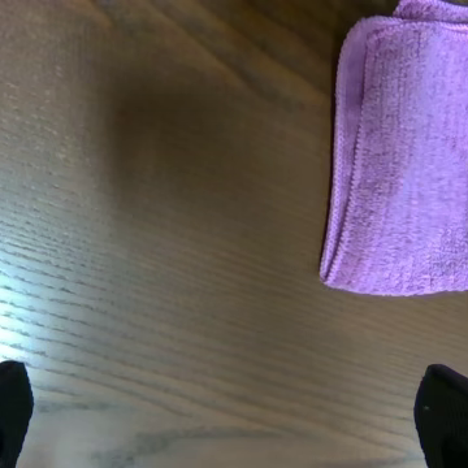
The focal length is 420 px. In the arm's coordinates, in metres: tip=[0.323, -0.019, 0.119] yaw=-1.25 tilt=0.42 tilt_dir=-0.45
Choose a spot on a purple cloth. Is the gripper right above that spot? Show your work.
Purple cloth: at (466, 83)
Going straight down, the gripper lands at: (142, 261)
Gap right in the image ~ 0.184 m
Gap up in the image ~ 0.098 m
Image right, in the arm's axes = (cos(yaw), sin(yaw)) = (cos(-1.25), sin(-1.25)) = (0.315, -0.949)
Image up, in the arm's axes = (-sin(yaw), cos(yaw)) = (0.949, 0.315)
Move = gap right * image right + gap up * image up = 0.184 * (0.315, -0.949) + 0.098 * (0.949, 0.315) = (0.151, -0.144) m
Target = tip + move = (0.323, -0.019) + (0.151, -0.144) = (0.474, -0.163) m
Length of the move = sqrt(0.151**2 + (-0.144)**2) = 0.209 m
Lined up (within 0.02 m)? 0.209 >= 0.02, so no
